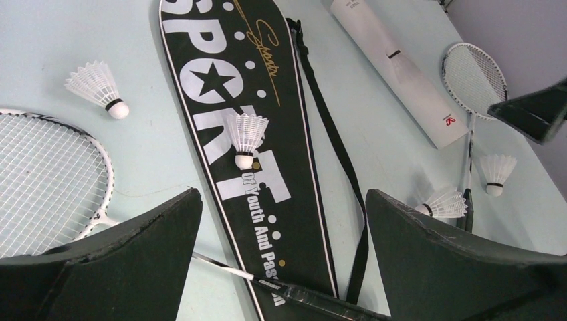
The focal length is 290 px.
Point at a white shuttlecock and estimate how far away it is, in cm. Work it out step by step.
Position in the image: (91, 83)
Opposite edges: (93, 102), (111, 73)
Size in pixels = √((111 - 93)² + (102 - 73)²) = 34 px
Physical size ≈ 4.8 cm
Distance from the camera = focal length · physical size / size in pixels = 290 · 4.8 / 34 = 40.9 cm
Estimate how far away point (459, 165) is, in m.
0.584
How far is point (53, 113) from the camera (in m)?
0.400
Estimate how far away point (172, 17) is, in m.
0.502
